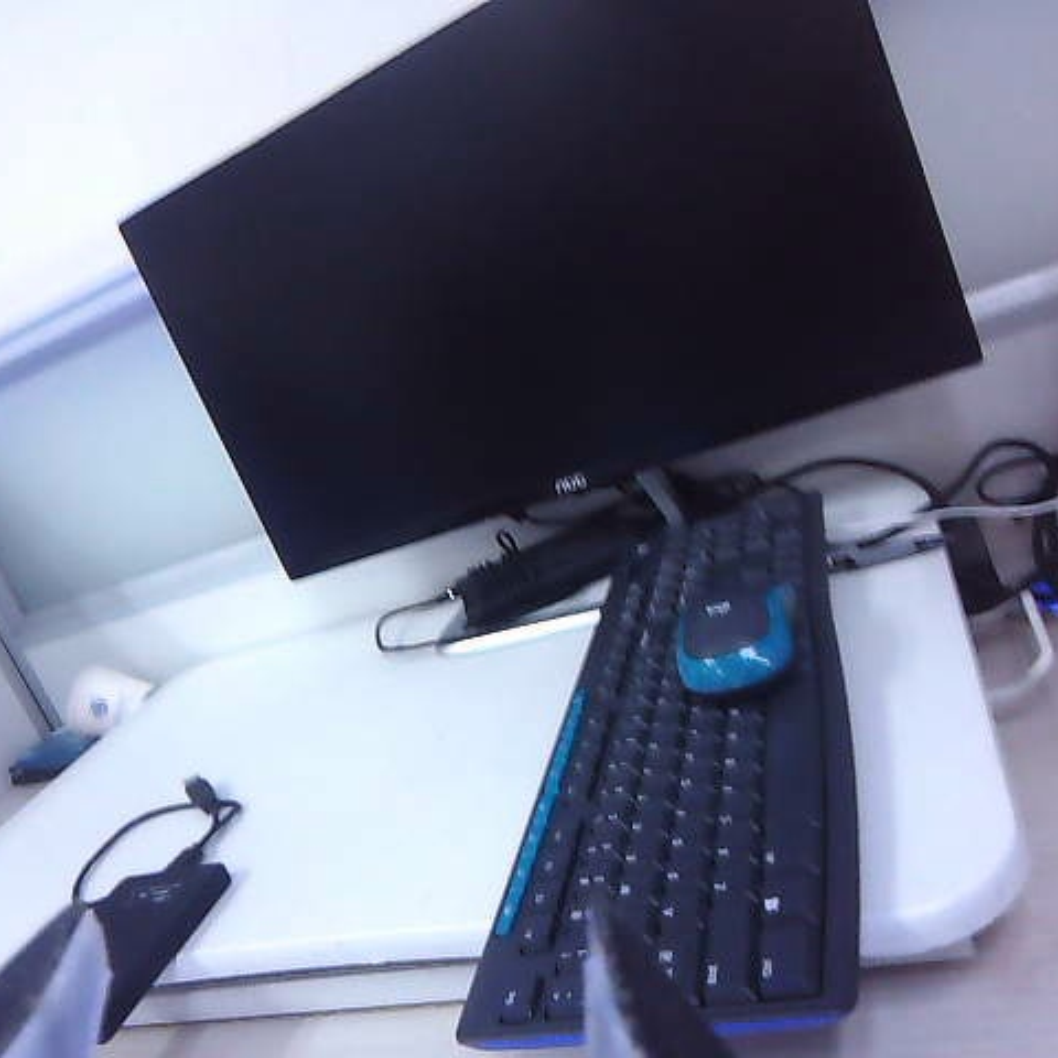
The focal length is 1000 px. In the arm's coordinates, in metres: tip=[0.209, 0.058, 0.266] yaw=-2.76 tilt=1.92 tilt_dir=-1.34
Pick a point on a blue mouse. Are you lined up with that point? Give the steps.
Blue mouse: pixel (732, 627)
Where the gripper would land, going straight down: below the picture
Gap right in the picture ≈ 0.099 m
Gap up in the picture ≈ 0.378 m
Picture right, in the arm's axes = (cos(yaw), sin(yaw)) = (cos(-2.76), sin(-2.76)) = (-0.928, -0.372)
Picture up, in the arm's axes = (-sin(yaw), cos(yaw)) = (0.372, -0.928)
Move = gap right × picture right + gap up × picture up = 0.099 × (-0.928, -0.372) + 0.378 × (0.372, -0.928) = (0.049, -0.388) m
Goal = tip + move = (0.209, 0.058) + (0.049, -0.388) = (0.258, -0.330) m
Distance to move = √(0.049² + (-0.388)²) = 0.391 m
Lined up (within 0.02 m)? 0.391 ≥ 0.02, so no
